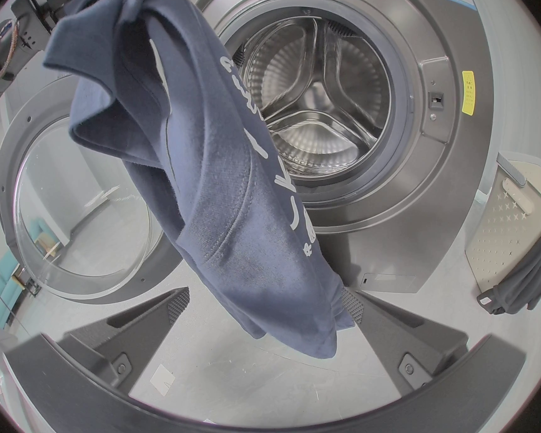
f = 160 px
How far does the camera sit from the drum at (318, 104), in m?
0.411 m
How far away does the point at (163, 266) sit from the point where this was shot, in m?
0.307 m
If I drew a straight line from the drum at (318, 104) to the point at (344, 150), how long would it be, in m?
0.161 m
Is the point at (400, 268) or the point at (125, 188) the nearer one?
the point at (125, 188)
